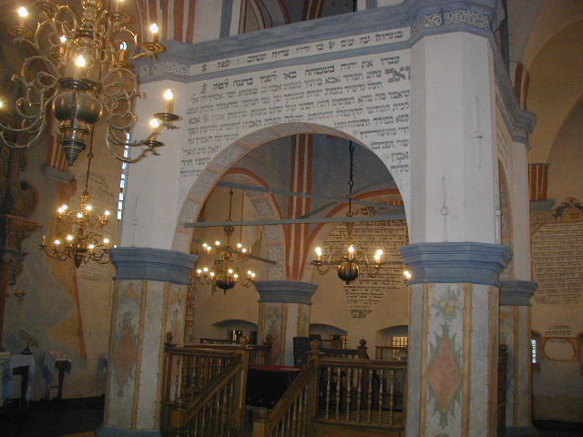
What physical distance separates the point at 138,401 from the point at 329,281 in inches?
344

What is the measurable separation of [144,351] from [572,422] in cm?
870

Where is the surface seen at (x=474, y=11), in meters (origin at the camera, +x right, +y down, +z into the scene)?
(2.02, -2.29, 7.14)

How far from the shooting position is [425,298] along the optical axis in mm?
6500

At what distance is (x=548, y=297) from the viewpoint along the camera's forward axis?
12.8 m

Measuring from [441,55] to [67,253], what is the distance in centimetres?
715

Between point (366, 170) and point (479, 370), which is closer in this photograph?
point (479, 370)

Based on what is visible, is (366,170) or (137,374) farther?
(366,170)

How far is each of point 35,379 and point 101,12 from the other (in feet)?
26.5

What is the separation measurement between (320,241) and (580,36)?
6330mm

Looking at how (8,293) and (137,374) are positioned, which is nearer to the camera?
(137,374)

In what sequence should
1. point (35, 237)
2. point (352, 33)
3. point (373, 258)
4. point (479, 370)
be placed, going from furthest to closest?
point (373, 258) > point (35, 237) > point (352, 33) > point (479, 370)

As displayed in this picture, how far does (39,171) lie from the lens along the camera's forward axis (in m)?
11.8

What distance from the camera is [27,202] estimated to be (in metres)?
11.3

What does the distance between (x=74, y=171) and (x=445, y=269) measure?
860 centimetres

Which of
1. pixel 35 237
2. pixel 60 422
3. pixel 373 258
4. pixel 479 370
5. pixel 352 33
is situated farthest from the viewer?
pixel 373 258

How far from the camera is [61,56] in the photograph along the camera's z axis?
5797 mm

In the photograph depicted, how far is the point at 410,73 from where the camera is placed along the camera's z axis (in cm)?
736

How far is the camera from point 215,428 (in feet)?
22.8

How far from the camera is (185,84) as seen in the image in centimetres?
875

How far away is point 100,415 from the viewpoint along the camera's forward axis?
1046 centimetres

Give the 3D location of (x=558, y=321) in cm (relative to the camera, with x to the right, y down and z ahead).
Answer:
(526, 204, 1271)

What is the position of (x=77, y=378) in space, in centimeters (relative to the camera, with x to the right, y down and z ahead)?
(-415, 310, 1253)
